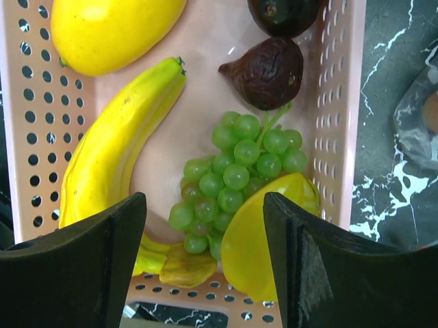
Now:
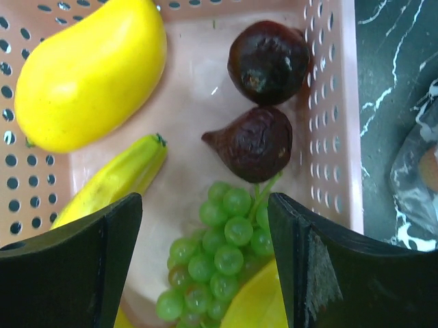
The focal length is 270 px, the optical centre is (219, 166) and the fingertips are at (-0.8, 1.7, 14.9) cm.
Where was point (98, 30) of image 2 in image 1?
out of view
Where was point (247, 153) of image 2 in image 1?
[259, 76]
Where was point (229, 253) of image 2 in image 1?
[237, 170]
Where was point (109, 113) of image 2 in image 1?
[135, 38]
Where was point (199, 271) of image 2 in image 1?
[209, 187]
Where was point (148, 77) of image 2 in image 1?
[173, 4]
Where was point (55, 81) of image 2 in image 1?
[88, 0]
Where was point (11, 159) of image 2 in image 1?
[47, 75]
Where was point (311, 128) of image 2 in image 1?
[321, 61]
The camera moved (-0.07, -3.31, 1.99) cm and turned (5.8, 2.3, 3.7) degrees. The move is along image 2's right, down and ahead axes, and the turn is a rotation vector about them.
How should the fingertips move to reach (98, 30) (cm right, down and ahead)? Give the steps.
In image 1: out of view, so can't triangulate
Estimated depth ≈ 15.9 cm
Right of the camera = (x − centre x) × depth ÷ focal length = (98 − 219) × 15.9 ÷ 270 = -7.1 cm
Down from the camera = (y − centre y) × depth ÷ focal length = (30 − 166) × 15.9 ÷ 270 = -8.0 cm
Offset = (right, down, depth) − fingertips = (-7.1, -8.0, 15.9) − (-0.8, 1.7, 14.9) = (-6.3, -9.7, 1.0) cm
If I closed now, would that point be between the fingertips? no
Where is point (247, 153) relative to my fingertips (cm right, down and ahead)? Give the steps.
In image 1: (259, 76)
Lens distortion: small
Corrected for the turn = (259, 76) rotated by (-5.8, -2.3, -3.7) degrees = (242, 104)
Parallax in y = 104 − 153 = -49 px
Pixels from centre = 104 − 166 = -62 px
Depth = (focal length × move down − pixels from centre × move ahead) ÷ parallax = (270 × (-3.31) − (-62) × 1.99) ÷ (-49) = (-893.7 − (-123.38)) ÷ (-49) = -770.32 ÷ (-49) = 15.7 cm
Right of the camera = (x − centre x) × depth ÷ focal length = (247 − 219) × 15.7 ÷ 270 = 1.6 cm
Down from the camera = (y − centre y) × depth ÷ focal length = (153 − 166) × 15.7 ÷ 270 = -0.8 cm
Offset = (right, down, depth) − fingertips = (1.6, -0.8, 15.7) − (-0.8, 1.7, 14.9) = (2.4, -2.5, 0.8) cm
If I closed now, would that point be between the fingertips? no
